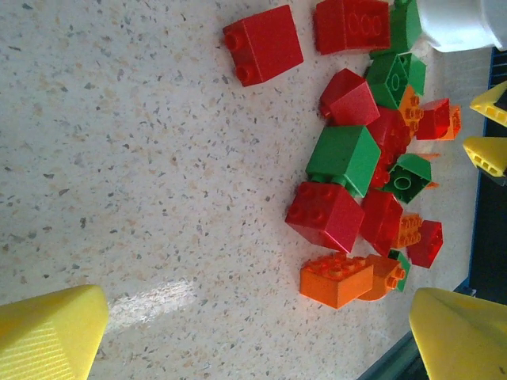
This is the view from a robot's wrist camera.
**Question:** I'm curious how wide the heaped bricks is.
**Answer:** 4.3 cm or so.

